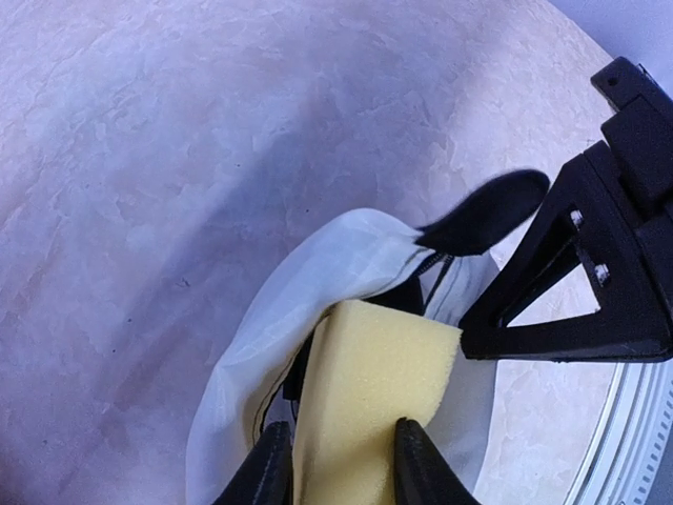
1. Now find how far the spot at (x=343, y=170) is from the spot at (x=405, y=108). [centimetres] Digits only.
7.3
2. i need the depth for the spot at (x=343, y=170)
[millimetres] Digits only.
221
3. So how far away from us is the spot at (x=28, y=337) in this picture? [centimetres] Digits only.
15.3
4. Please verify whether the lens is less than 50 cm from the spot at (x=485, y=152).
Yes
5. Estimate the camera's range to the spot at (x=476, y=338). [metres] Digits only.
0.123
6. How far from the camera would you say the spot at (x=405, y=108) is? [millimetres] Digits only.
247
